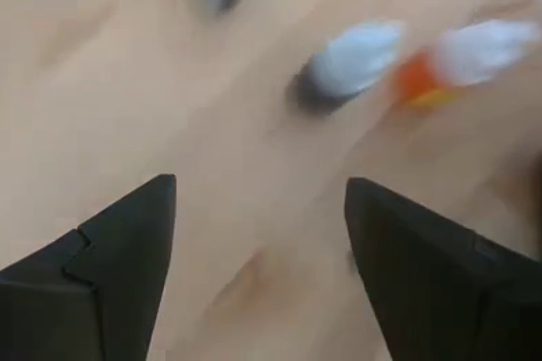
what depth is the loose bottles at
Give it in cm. 12.1 cm
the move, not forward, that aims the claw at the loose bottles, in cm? 2.2 cm to the right / 2.6 cm up
